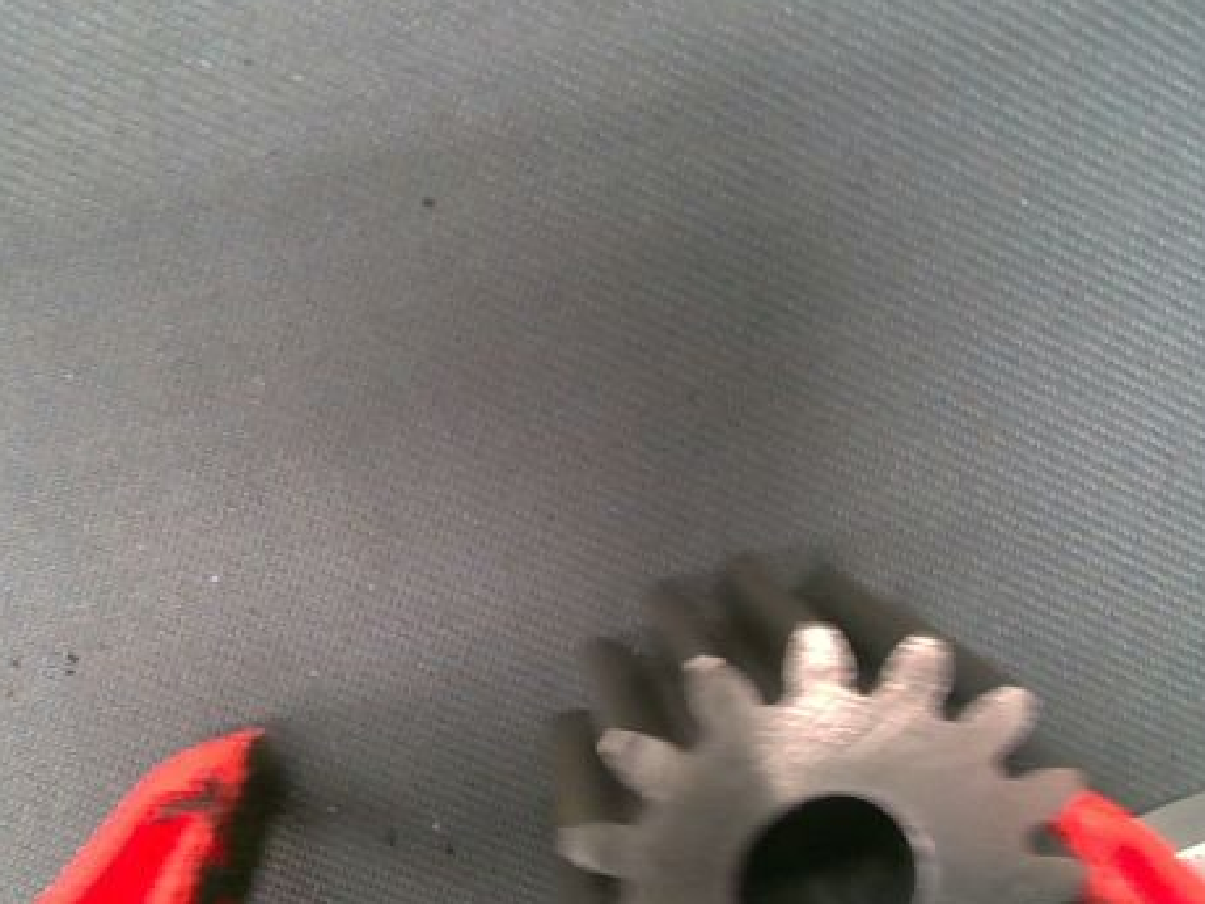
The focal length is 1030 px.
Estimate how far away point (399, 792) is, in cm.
10.5
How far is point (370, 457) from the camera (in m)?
0.098
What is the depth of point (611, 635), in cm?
10.3
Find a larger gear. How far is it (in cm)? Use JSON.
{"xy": [878, 753], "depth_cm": 7.5}
